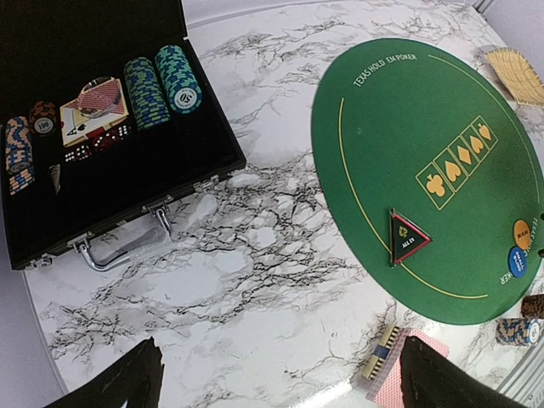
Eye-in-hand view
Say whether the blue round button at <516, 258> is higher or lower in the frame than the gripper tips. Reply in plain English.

The blue round button at <516, 258> is higher in the frame.

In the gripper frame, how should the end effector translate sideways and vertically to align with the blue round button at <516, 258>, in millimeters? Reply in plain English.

To center the blue round button at <516, 258> on the tool axis, the gripper moves 371 millimeters right and 122 millimeters down.

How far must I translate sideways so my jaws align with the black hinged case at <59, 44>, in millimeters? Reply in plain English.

Relative to the jaws, the side-to-side position of the black hinged case is 262 millimeters left.

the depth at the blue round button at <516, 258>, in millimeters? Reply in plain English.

The range from the camera to the blue round button at <516, 258> is 335 millimeters.

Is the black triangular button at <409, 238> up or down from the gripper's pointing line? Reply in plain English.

In gripper coordinates, the vertical direction toward the black triangular button at <409, 238> is down.

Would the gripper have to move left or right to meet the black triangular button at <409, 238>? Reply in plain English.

The lateral correction needed for the black triangular button at <409, 238> is to the right.

